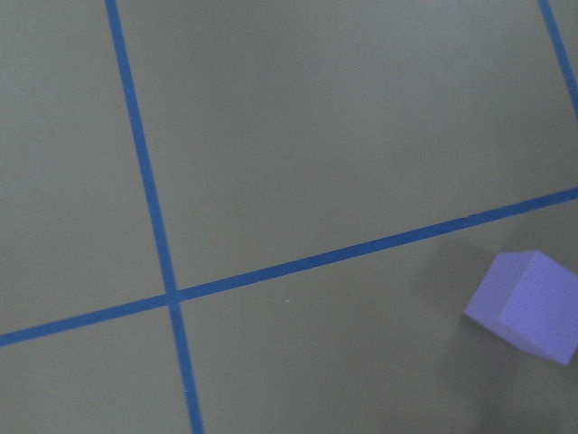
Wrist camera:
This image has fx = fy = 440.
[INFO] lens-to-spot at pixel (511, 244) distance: 39cm
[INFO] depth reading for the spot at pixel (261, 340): 37cm
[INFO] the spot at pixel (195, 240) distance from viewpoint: 38cm
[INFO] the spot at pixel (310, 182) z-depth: 39cm
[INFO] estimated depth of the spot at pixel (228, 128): 40cm
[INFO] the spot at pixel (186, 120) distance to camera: 40cm
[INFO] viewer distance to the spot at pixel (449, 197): 40cm
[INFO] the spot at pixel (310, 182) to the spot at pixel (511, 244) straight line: 19cm
